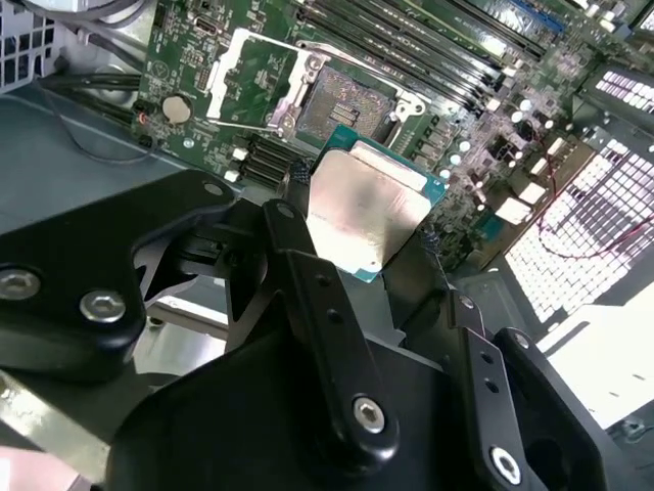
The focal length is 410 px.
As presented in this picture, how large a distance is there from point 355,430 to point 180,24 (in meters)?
0.291

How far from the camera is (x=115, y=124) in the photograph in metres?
0.322

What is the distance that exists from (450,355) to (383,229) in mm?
64

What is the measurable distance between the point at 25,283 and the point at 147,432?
29 millimetres

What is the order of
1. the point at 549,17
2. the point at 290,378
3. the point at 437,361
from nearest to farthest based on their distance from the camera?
the point at 290,378, the point at 437,361, the point at 549,17

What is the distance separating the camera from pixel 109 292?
0.065 m

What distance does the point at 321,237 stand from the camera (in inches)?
5.99

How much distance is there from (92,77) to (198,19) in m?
0.098

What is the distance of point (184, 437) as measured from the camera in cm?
5.4

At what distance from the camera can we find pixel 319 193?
0.477ft

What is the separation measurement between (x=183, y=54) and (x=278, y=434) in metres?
0.286

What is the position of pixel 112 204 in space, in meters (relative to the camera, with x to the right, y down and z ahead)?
(-0.044, -0.008, 0.084)

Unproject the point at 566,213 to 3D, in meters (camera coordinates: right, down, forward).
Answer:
(0.171, -0.021, 0.285)

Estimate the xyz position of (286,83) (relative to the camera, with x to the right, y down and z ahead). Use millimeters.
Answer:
(-28, -114, 289)

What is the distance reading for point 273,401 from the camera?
65 mm

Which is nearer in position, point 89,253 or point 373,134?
point 89,253

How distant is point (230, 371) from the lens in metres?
0.066

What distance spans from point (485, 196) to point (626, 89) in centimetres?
12.0

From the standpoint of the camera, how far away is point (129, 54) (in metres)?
0.294

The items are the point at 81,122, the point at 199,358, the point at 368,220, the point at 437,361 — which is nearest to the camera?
the point at 437,361

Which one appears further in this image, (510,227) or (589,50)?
(510,227)

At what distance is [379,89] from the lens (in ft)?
0.945
